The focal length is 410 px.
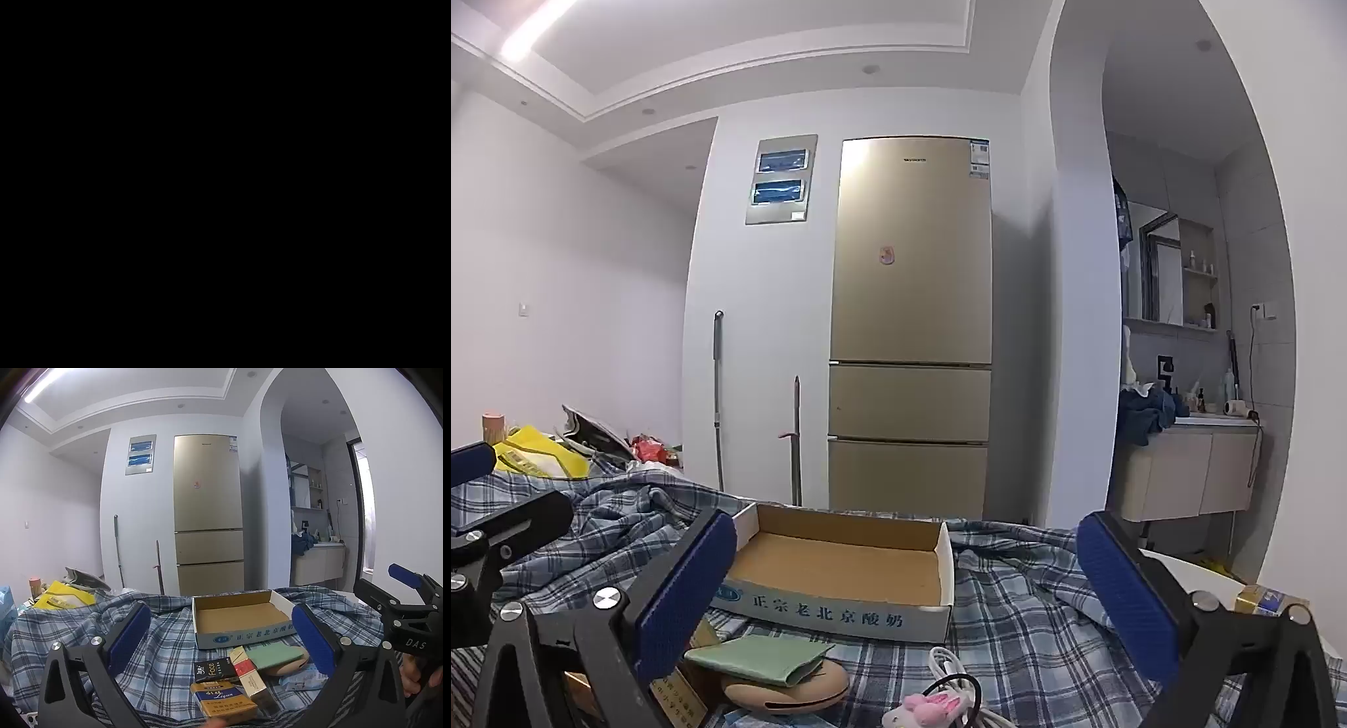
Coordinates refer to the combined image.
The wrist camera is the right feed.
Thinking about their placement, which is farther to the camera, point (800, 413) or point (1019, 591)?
point (800, 413)

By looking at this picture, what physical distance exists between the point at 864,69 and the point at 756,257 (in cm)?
114.7

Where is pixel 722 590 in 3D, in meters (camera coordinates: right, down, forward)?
(-0.151, 0.189, 0.280)

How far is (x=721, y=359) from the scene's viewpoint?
6.094 ft

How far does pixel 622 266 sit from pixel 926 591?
339.6 cm

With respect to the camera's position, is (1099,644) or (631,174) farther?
(631,174)

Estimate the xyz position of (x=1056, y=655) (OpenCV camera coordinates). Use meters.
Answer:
(0.126, 0.229, 0.241)

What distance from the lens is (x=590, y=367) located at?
2.410 m

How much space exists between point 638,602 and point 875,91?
92.35 inches

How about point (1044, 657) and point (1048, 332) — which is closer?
point (1044, 657)

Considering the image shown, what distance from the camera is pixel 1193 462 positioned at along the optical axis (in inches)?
49.11

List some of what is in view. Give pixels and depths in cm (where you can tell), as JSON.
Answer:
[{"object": "hair tie", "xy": [922, 719]}, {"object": "tan soft pouch", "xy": [786, 696], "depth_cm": 15.6}, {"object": "folded green cloth", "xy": [757, 660], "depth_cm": 18.9}, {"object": "white cable", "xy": [984, 725]}]

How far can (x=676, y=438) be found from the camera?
311.7cm

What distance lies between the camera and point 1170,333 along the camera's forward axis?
166.1cm

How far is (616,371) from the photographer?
8.702ft

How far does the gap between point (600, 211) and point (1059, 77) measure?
312.8cm

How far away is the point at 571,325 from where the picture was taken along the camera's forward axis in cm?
219.7

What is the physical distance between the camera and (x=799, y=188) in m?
1.844
